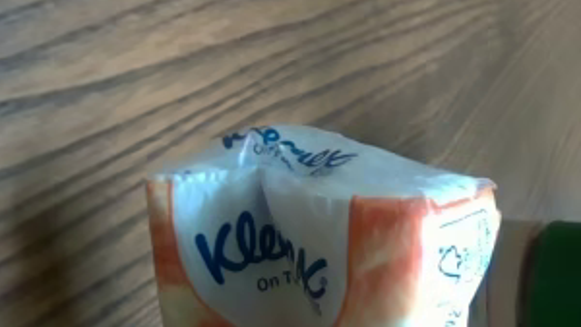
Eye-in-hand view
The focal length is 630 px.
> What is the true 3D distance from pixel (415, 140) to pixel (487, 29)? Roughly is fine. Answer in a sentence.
The direct distance between pixel (415, 140) and pixel (487, 29) works out to 0.11 m.
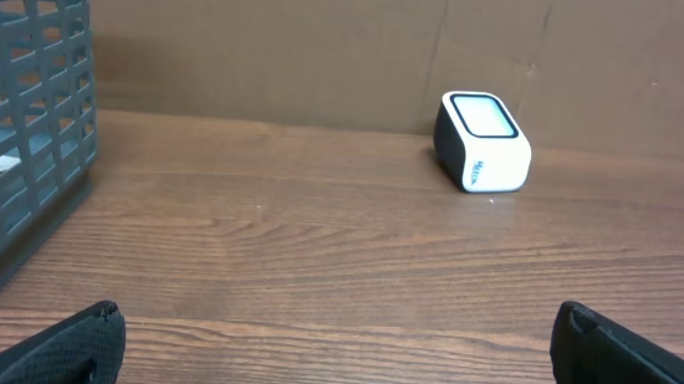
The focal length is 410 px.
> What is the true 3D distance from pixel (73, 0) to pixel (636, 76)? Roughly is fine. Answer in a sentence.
The direct distance between pixel (73, 0) and pixel (636, 76) works out to 0.71 m.
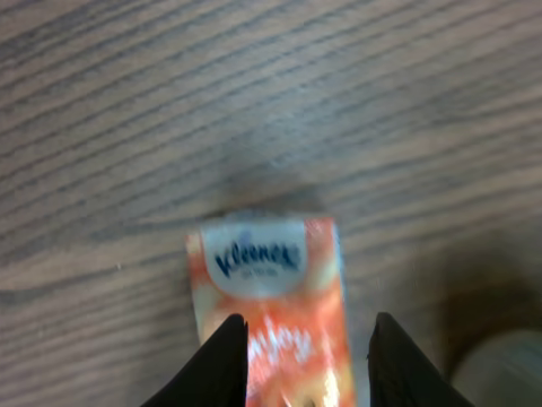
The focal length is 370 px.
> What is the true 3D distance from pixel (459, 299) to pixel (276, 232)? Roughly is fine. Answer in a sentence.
The direct distance between pixel (459, 299) and pixel (276, 232) works out to 0.09 m.
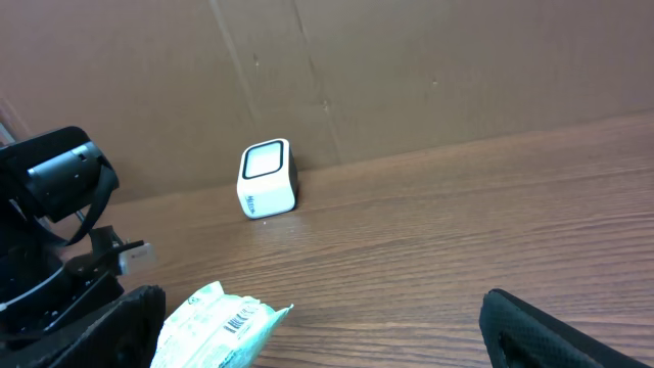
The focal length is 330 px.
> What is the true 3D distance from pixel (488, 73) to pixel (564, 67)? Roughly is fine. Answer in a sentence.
The direct distance between pixel (488, 73) and pixel (564, 67) works out to 0.11 m.
